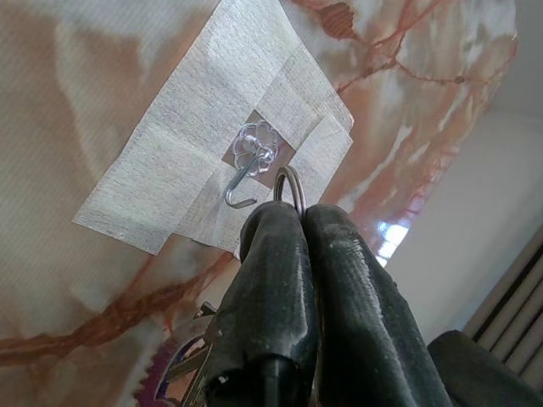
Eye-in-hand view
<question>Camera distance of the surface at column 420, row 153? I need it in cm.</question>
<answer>24.2</answer>
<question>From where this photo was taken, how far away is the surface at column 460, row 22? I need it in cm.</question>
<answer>21.2</answer>
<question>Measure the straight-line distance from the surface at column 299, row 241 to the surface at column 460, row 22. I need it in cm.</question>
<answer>21.7</answer>
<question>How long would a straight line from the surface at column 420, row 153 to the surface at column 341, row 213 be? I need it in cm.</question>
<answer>18.3</answer>
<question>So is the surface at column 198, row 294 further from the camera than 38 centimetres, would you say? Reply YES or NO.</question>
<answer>NO.</answer>
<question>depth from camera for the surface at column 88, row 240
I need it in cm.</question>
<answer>11.5</answer>
